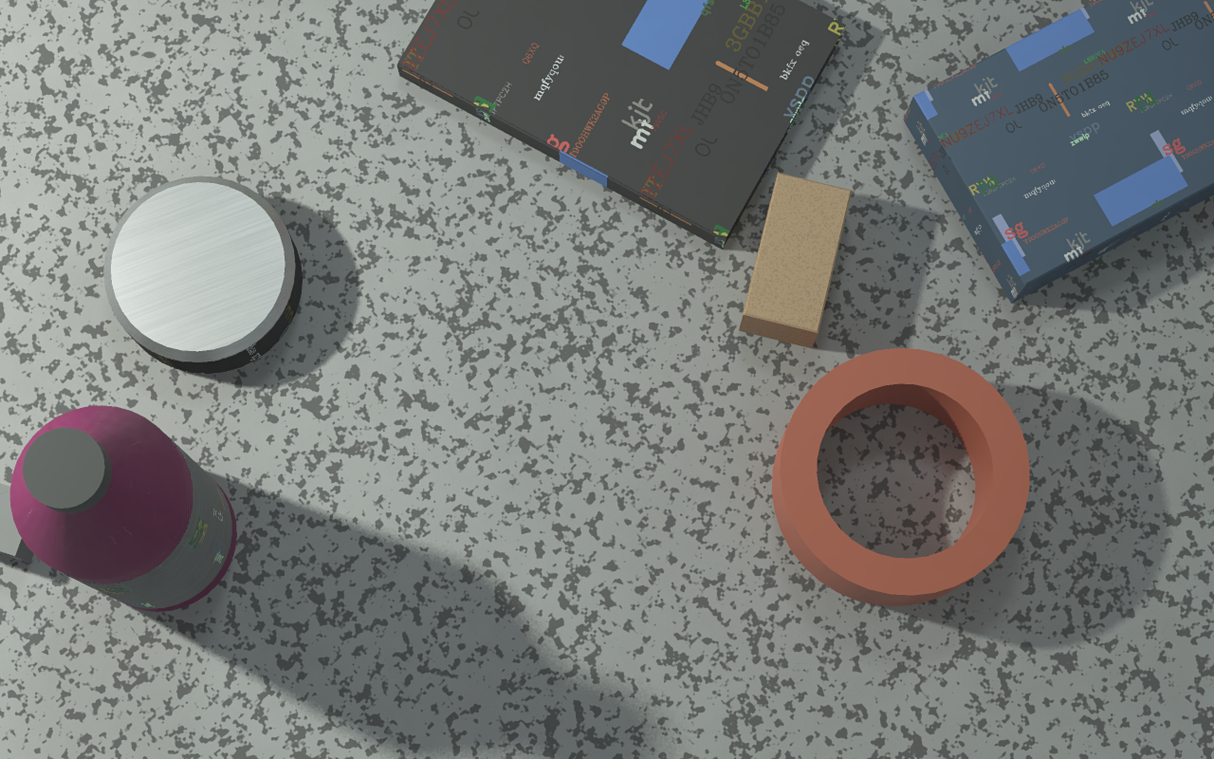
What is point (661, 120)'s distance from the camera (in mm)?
1069

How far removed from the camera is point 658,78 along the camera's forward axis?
1073 millimetres

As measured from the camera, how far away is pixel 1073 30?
1057 mm

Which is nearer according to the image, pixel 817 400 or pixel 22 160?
pixel 817 400

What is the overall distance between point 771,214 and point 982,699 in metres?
0.23

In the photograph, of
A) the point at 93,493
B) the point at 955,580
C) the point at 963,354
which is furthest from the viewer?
the point at 963,354

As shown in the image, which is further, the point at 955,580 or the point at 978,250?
the point at 978,250

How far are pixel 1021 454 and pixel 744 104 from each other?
0.674 ft

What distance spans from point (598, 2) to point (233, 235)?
200mm

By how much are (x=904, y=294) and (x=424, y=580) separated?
0.25 meters

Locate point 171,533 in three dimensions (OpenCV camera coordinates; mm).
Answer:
(-170, 60, 911)

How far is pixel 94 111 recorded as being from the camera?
42.76 inches

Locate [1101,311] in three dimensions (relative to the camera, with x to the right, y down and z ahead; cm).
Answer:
(22.6, -3.1, 107.1)

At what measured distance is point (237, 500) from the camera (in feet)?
3.45

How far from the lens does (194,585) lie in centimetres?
100.9

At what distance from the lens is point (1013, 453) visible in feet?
3.31

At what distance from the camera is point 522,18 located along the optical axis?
1.08 m
